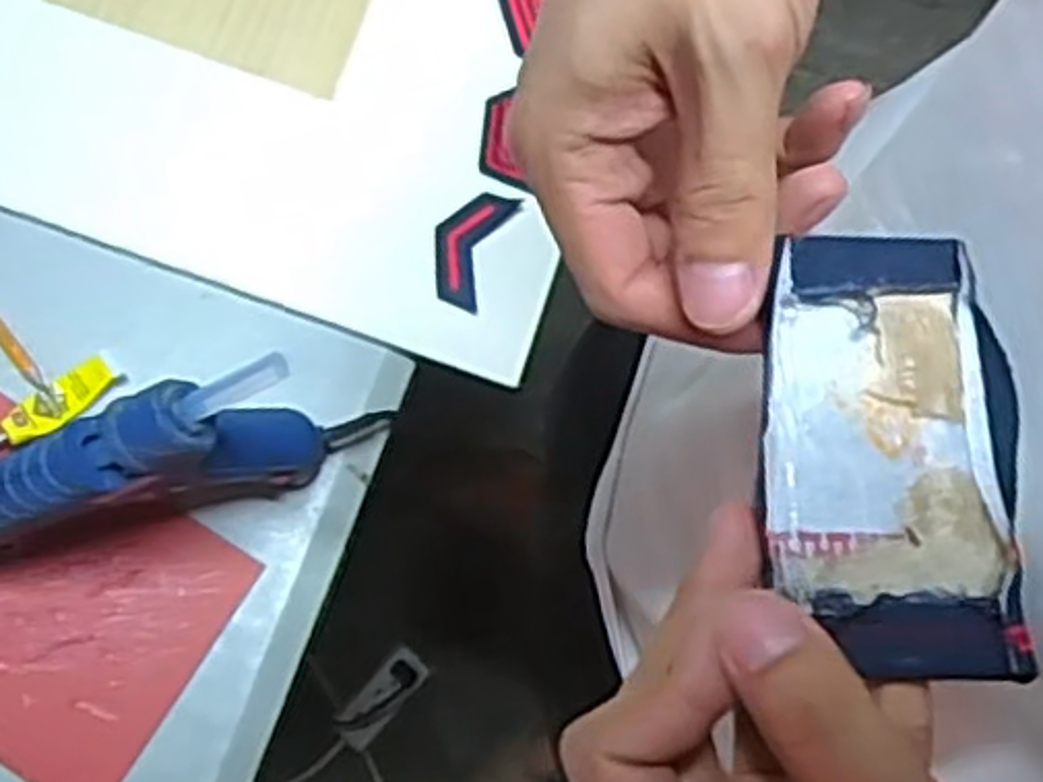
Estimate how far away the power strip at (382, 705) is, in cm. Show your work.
Opposite edges: (418, 655), (342, 742)
Actual size ≈ 11.8 cm
Size in the image = √((418 − 342)² + (742 − 655)²) = 116 px
Focal length ≈ 1230 px
Depth = focal length × actual size / size in the image = 1230 × 11.8 / 116 = 125.1 cm
